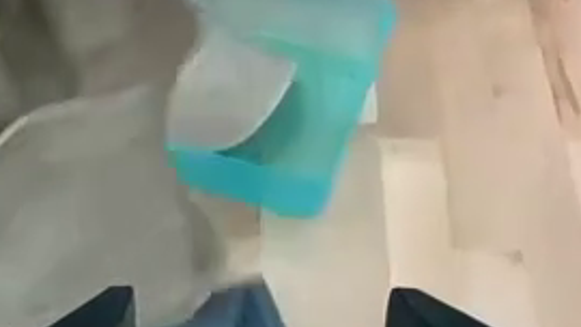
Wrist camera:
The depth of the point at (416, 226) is 535 millimetres.
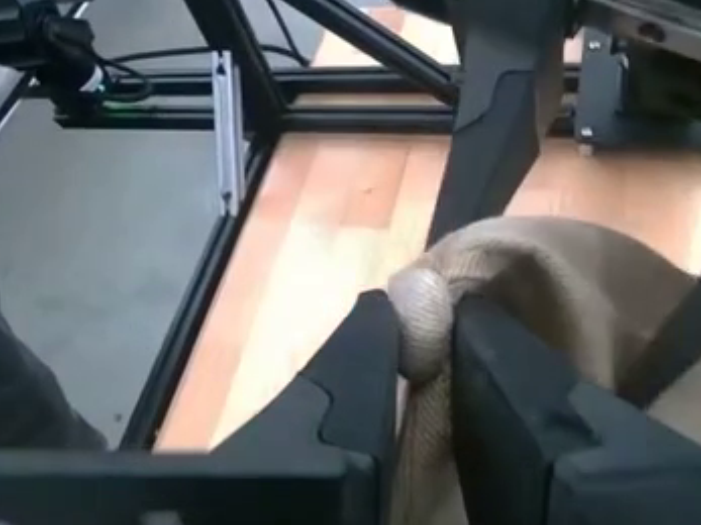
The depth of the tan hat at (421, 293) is 100 millimetres.
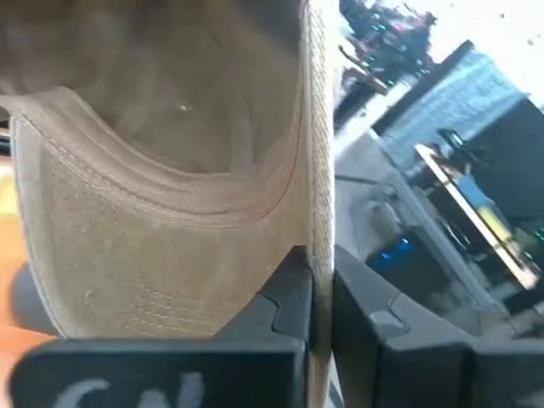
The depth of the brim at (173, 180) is 169 millimetres.
